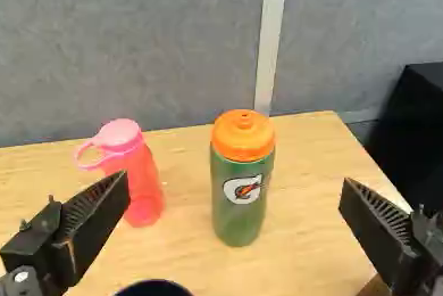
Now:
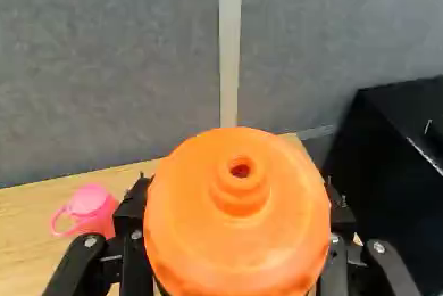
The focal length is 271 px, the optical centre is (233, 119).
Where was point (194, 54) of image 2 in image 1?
[236, 4]
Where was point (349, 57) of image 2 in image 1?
[399, 25]
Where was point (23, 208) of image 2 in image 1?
[42, 165]
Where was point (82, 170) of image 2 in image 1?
hidden
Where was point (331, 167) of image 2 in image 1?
hidden
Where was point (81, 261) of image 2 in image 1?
on the gripper
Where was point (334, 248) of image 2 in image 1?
on the gripper
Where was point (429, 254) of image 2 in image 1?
out of view
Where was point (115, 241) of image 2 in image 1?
on the gripper
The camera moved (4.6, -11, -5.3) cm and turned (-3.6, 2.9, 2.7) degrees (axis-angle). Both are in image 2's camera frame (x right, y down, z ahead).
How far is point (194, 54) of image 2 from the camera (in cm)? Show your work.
Match in image 1: (236, 4)
Lens distortion: small
With the camera's turn undone = (236, 4) rotated by (3.6, -2.9, -2.7) degrees = (216, -17)
Parallax in y = -17 - 54 = -71 px
Pixels from centre = -17 - 119 = -136 px
Depth = (focal length * move down - pixels from centre * move ahead) / parallax = (271 * (-11) - (-136) * (-5.3)) / (-71) = (-2981 - 720.8) / (-71) = -3701.8 / (-71) = 52.1 cm
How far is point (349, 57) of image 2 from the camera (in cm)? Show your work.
Match in image 1: (399, 25)
Lens distortion: small
With the camera's turn undone = (399, 25) rotated by (3.6, -2.9, -2.7) degrees = (380, 1)
Parallax in y = 1 - 57 = -56 px
Pixels from centre = 1 - 119 = -118 px
Depth = (focal length * move down - pixels from centre * move ahead) / parallax = (271 * (-11) - (-118) * (-5.3)) / (-56) = (-2981 - 625.4) / (-56) = -3606.4 / (-56) = 64.4 cm
